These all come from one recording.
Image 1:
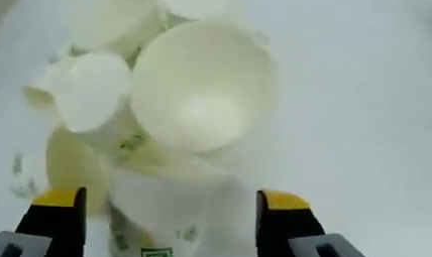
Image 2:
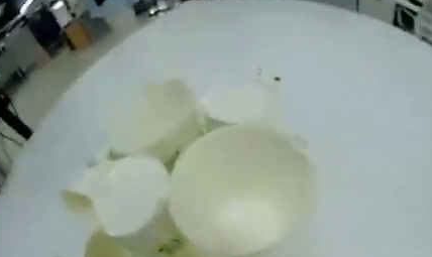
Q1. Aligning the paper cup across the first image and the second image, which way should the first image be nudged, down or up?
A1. down

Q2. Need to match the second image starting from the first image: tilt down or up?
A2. up

